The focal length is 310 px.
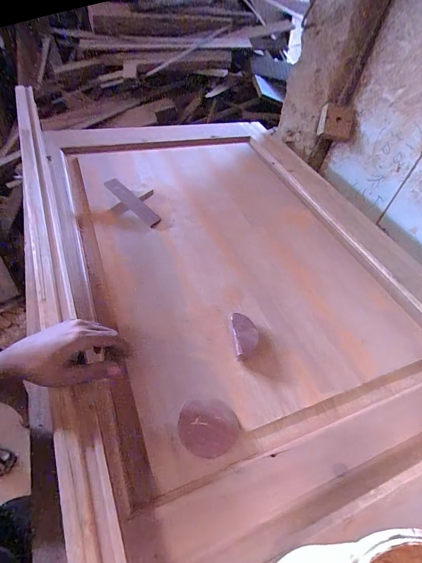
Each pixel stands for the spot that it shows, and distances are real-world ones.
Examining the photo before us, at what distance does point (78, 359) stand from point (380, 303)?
22.06 inches

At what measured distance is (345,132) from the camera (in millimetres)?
1043

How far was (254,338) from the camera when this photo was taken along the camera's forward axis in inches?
20.29

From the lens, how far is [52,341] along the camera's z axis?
1.193ft

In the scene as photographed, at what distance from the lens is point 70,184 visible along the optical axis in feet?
2.480

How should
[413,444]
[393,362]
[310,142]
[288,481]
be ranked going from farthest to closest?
[310,142]
[393,362]
[413,444]
[288,481]

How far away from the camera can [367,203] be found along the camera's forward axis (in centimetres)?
104.2

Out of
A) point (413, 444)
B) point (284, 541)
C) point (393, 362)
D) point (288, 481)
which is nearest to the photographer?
point (284, 541)

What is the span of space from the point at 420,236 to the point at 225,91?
1.130 m

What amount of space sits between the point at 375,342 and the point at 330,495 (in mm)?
275

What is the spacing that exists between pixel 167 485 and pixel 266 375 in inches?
8.04

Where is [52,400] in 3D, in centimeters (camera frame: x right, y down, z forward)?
(-18.9, 14.2, 36.7)

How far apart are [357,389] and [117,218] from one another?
589mm

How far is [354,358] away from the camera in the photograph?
52.6 centimetres

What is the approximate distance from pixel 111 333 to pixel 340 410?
356mm

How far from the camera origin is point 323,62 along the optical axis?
3.290 feet

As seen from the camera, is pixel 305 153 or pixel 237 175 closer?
pixel 237 175

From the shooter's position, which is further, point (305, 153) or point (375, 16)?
point (305, 153)

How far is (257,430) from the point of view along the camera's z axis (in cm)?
42.9

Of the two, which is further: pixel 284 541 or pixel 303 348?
pixel 303 348

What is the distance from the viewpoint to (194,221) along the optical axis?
736 millimetres

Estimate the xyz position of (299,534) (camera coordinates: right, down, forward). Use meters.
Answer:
(0.102, 0.292, 0.356)

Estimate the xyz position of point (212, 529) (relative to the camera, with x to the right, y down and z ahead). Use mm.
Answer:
(2, 285, 353)
